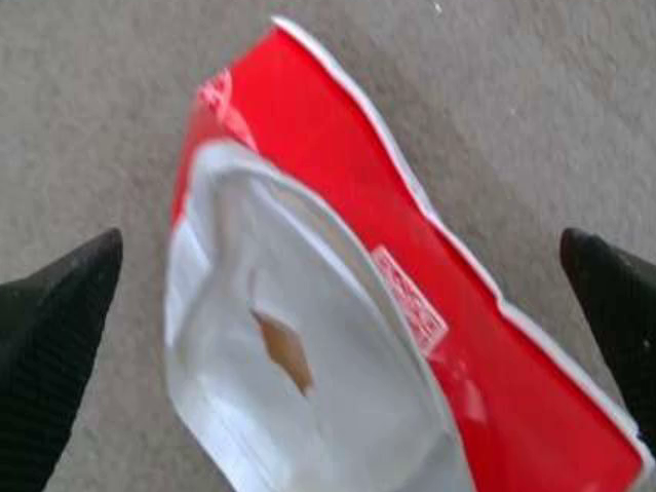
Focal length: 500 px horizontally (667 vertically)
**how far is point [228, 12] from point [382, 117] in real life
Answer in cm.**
6.9

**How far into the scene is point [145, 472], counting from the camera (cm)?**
16.2

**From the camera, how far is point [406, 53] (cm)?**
19.9

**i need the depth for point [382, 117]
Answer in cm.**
19.3

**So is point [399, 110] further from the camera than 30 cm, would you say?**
Nope.

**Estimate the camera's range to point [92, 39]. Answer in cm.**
19.3

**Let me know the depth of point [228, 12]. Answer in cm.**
19.9

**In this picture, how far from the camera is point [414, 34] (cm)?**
20.1

